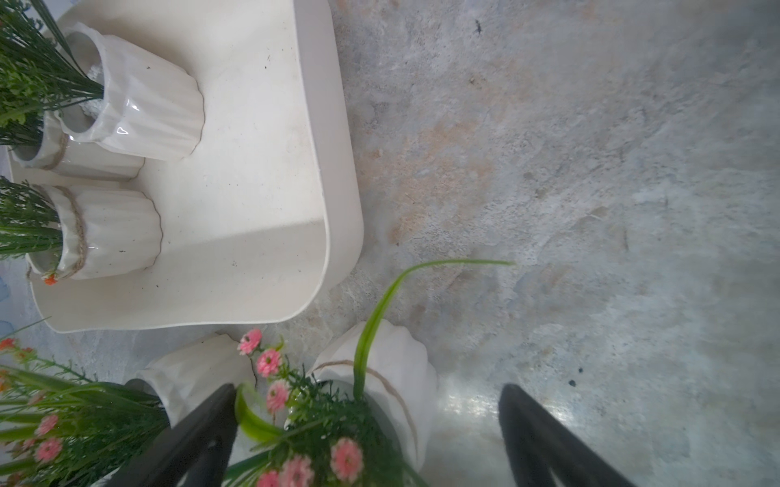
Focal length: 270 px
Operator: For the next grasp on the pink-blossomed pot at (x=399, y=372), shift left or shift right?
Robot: For the pink-blossomed pot at (x=399, y=372), it's right.
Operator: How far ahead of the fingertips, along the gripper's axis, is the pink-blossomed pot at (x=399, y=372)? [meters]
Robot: Close to 0.053 meters.
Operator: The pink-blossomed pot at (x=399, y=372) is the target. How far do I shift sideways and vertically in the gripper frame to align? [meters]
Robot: Move 0.015 meters to the right and 0.052 meters down.
